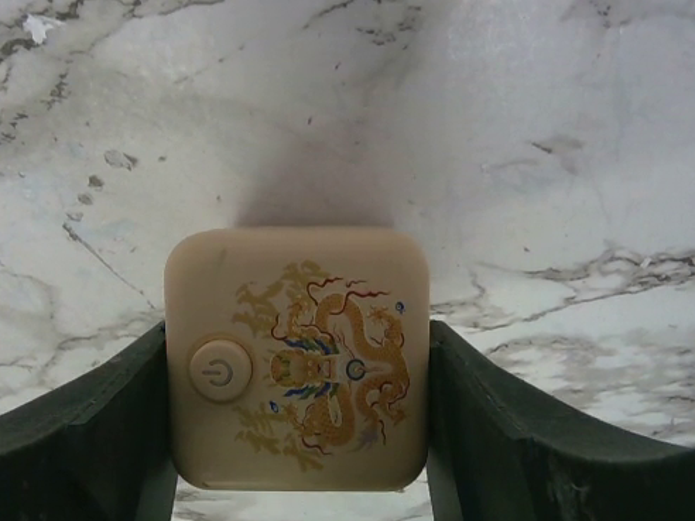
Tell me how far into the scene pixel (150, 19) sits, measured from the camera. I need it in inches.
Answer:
5.1 in
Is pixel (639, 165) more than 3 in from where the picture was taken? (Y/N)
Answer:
Y
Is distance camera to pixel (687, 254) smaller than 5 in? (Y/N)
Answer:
N
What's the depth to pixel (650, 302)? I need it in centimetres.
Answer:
19.9 cm
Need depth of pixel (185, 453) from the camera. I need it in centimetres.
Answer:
7.4 cm
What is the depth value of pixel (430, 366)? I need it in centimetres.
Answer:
12.4 cm
